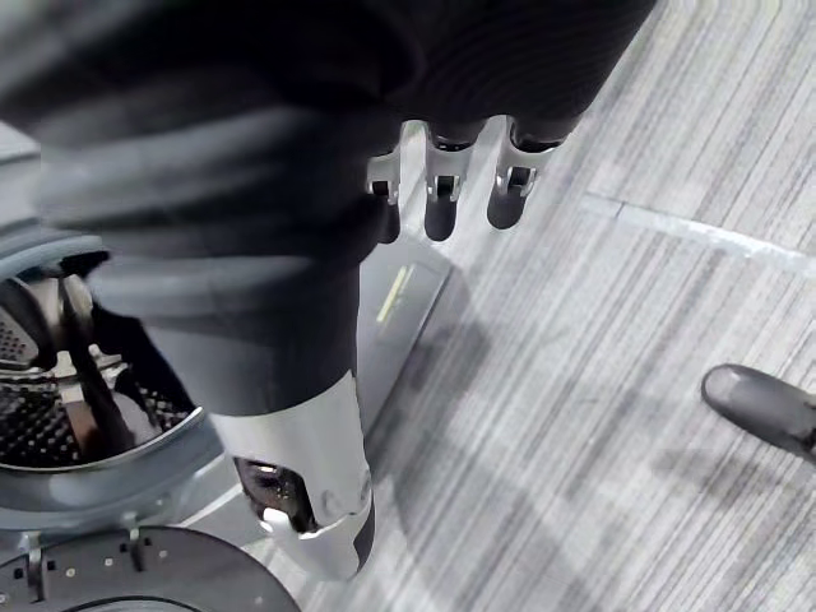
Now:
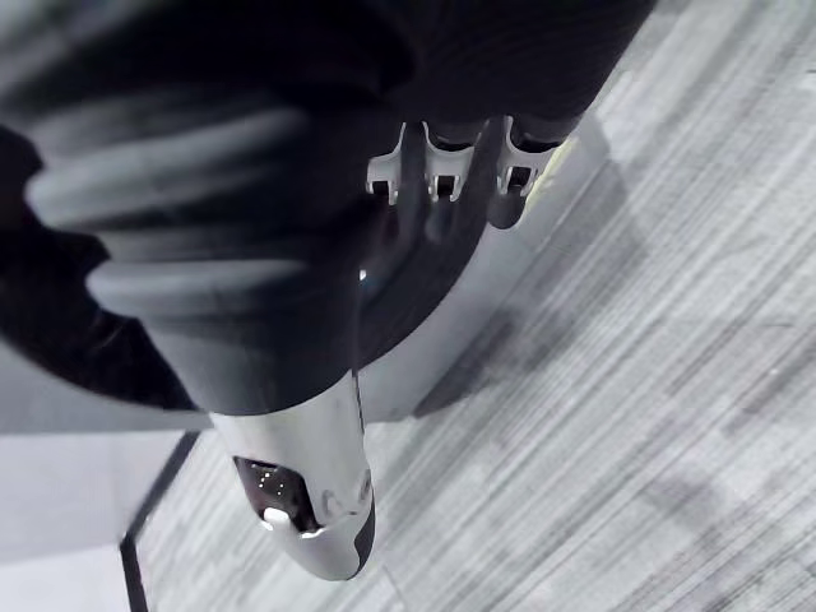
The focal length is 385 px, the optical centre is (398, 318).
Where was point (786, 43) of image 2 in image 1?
[565, 170]
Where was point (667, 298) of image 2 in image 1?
[510, 383]
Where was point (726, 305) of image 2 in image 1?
[550, 386]
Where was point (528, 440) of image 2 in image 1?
[424, 521]
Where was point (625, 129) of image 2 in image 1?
[462, 240]
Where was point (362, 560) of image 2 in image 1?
on the gripper
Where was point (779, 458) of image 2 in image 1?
[607, 515]
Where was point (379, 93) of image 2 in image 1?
on the gripper
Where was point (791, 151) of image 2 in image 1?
[578, 258]
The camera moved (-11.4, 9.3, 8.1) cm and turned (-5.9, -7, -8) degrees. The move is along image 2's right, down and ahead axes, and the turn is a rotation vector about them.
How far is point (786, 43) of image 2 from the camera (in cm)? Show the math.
Match in image 1: (565, 170)
Lens distortion: too large to triangulate
Estimated depth ≈ 45.7 cm
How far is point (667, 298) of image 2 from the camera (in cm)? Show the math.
Match in image 1: (510, 383)
Lens distortion: small
Without the rotation = (510, 383) rotated by (5.9, 7, 8) degrees = (553, 363)
Shift in x = 553 − 667 = -114 px
Pixels from centre = 553 − 398 = 155 px
Depth = (focal length × move right − pixels from centre × move ahead) ÷ shift = (385 × (-11.4) − 155 × 8.1) ÷ (-114) = (-4389 − 1255.5) ÷ (-114) = -5644.5 ÷ (-114) = 49.5 cm
